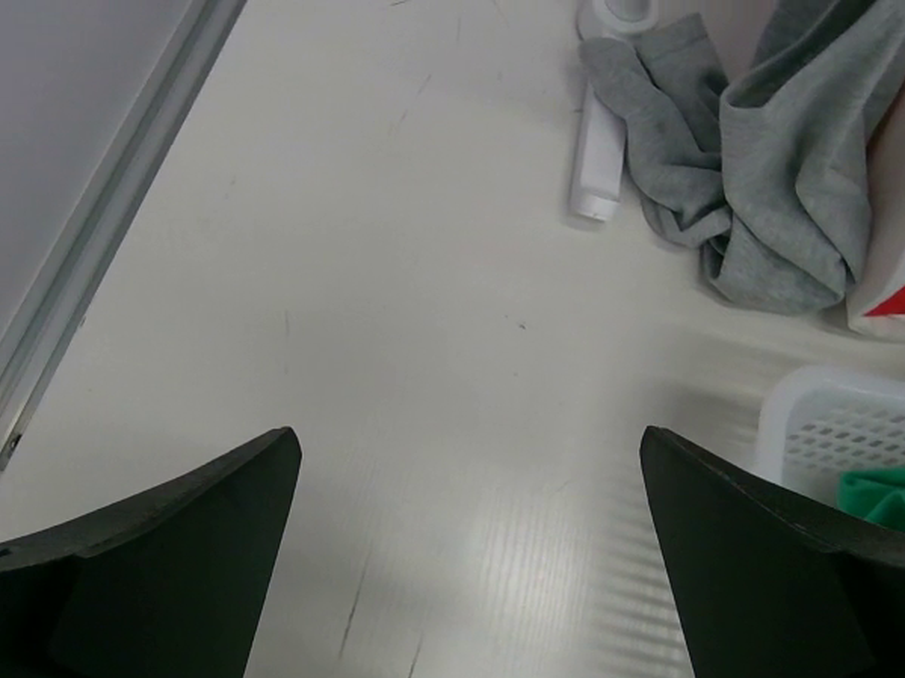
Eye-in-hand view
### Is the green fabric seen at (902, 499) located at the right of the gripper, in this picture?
yes

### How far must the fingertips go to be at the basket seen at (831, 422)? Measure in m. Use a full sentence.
Right now, the basket seen at (831, 422) is 0.261 m from the gripper tips.

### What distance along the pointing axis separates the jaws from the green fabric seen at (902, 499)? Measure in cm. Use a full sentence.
In the pointing direction, the distance still to close between the jaws and the green fabric seen at (902, 499) is 7.0 cm.

